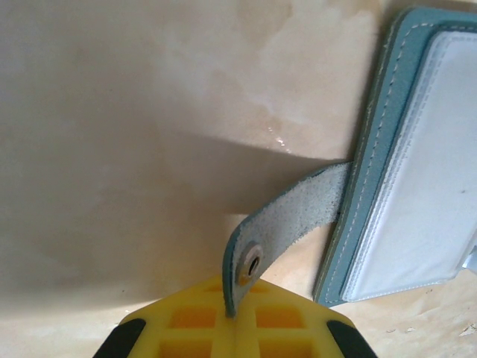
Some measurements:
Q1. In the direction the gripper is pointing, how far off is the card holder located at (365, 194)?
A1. 1.0 centimeters.

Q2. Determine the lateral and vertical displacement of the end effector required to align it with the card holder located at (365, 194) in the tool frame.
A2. Right 4.0 centimeters / up 2.9 centimeters.

